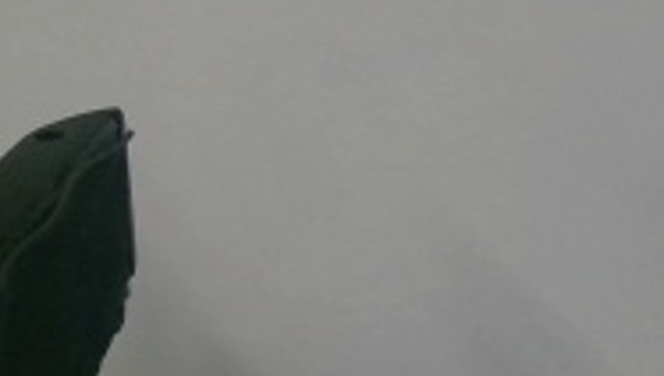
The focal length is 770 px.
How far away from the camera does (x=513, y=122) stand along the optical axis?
0.208 meters

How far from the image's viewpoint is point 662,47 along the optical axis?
253 mm

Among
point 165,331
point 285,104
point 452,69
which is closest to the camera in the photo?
point 165,331

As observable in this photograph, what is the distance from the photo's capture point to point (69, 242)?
7.7 centimetres

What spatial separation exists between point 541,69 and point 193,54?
10.4 cm

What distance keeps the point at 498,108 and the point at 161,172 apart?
9.5 centimetres

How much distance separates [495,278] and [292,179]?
5.0cm

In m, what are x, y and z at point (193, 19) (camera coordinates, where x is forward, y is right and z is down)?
(0.196, -0.036, -0.043)

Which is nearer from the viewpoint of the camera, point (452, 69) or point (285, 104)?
point (285, 104)

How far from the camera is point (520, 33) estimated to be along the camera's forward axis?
0.235m

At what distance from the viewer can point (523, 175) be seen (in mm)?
196

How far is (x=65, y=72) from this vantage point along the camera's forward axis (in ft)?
0.568

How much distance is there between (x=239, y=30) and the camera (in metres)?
0.199

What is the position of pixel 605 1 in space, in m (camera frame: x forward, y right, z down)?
(0.262, 0.096, -0.065)

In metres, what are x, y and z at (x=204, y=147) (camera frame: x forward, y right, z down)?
(0.172, -0.028, -0.009)

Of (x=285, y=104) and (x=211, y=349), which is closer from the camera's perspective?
(x=211, y=349)

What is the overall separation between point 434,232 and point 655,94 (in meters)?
0.105

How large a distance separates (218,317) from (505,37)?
5.18 inches

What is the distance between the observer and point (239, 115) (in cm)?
18.1

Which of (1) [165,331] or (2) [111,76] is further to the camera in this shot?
(2) [111,76]

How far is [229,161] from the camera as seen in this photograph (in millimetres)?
172

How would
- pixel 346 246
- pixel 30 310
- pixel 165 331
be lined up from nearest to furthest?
pixel 30 310 < pixel 165 331 < pixel 346 246

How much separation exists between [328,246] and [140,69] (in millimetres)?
62
